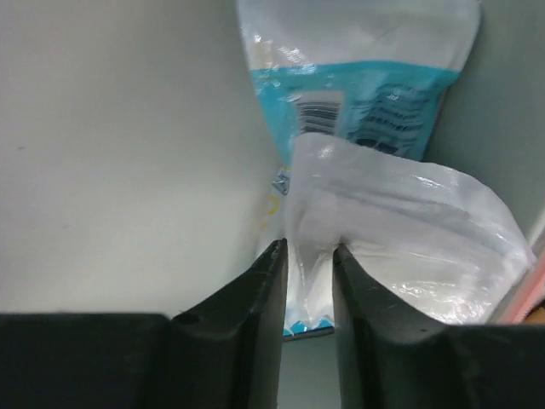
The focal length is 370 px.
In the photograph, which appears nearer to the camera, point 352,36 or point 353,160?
point 352,36

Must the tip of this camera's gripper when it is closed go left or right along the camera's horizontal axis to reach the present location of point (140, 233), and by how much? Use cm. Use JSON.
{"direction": "left", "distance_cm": 7.3}

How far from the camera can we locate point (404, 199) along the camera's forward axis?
0.130m

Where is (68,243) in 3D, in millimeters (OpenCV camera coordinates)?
(-87, 17, 165)

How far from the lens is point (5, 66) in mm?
125

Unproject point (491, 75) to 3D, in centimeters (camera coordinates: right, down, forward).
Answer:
(8.5, -5.0, 13.5)

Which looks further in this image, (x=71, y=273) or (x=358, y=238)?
(x=71, y=273)

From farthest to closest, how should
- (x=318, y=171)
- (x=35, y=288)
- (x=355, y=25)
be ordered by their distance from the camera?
(x=35, y=288)
(x=318, y=171)
(x=355, y=25)

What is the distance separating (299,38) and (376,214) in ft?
0.215

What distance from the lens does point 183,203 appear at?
168mm

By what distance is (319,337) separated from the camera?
23.2 centimetres

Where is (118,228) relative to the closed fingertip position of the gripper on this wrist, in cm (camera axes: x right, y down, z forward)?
(-8.1, -0.9, 1.9)

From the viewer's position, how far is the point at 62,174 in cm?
14.8

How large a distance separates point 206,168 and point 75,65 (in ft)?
0.193

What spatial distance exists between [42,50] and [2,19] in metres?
0.012

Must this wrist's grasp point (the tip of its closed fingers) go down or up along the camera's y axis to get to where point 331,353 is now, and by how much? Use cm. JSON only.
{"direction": "down", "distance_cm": 7.1}

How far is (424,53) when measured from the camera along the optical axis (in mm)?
126

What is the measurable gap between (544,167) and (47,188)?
18.2 cm

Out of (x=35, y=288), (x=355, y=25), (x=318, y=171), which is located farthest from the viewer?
(x=35, y=288)

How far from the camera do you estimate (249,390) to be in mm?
68

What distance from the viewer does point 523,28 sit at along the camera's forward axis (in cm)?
11.9

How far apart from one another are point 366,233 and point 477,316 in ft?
0.197

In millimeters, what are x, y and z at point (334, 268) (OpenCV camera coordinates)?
(22, 23, 131)

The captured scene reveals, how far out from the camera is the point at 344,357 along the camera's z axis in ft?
0.341

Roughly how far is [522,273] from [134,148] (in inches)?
6.09

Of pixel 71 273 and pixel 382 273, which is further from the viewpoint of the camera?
pixel 71 273

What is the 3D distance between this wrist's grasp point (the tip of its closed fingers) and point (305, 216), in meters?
0.019
